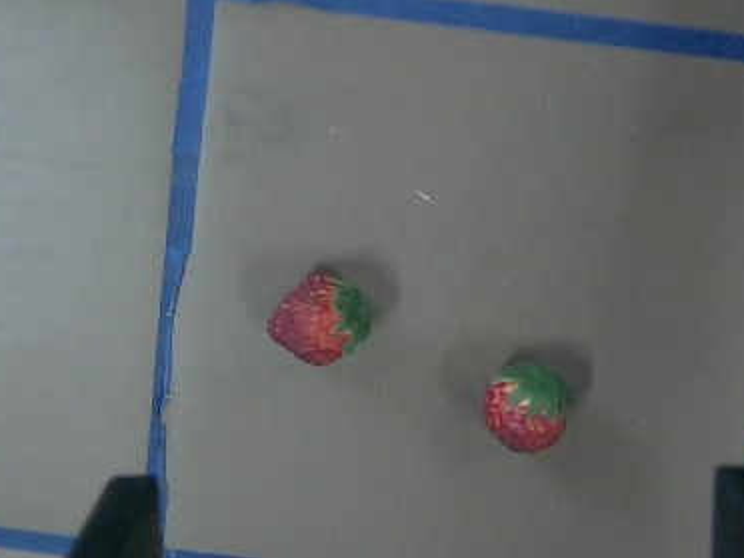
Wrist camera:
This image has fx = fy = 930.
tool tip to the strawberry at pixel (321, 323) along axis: 16.6 centimetres
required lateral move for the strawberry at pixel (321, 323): Left
